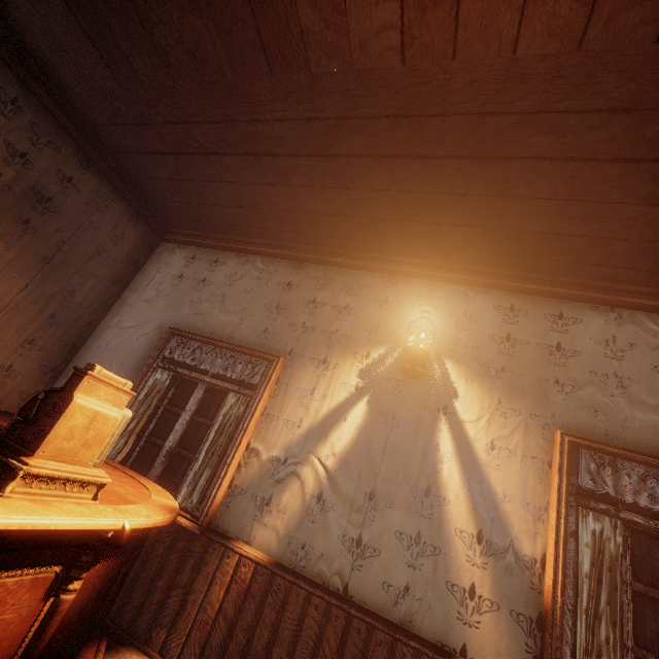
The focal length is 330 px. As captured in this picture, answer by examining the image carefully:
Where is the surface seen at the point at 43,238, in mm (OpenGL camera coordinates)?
(-3103, 990, -3578)

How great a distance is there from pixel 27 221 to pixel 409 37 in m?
3.94

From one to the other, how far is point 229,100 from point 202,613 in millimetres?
4057

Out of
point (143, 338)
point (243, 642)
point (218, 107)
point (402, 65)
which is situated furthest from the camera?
point (143, 338)

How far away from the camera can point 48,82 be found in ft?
10.7

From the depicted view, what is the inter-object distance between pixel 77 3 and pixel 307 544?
4.53 metres

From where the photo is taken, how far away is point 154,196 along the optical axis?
171 inches

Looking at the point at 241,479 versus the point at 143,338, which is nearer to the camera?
the point at 241,479

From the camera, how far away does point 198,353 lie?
12.0ft

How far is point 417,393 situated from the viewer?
2963mm

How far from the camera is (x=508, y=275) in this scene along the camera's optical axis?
10.8ft

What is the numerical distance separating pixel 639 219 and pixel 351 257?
2.50 meters

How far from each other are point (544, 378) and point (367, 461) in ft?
5.45

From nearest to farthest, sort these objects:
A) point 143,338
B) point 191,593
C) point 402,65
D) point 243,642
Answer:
1. point 402,65
2. point 243,642
3. point 191,593
4. point 143,338

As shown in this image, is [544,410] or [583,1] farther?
[544,410]

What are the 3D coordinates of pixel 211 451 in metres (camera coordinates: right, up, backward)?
(-1.09, -1.13, -3.05)

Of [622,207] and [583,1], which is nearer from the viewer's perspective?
[583,1]

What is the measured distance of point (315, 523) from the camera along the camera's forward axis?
2.62 m

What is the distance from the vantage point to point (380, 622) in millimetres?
2205

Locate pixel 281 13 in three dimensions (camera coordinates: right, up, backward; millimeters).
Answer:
(-309, 2039, -2129)

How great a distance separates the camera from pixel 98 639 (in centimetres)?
212

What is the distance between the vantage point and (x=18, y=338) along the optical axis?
3.55 meters

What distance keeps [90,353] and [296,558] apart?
346cm
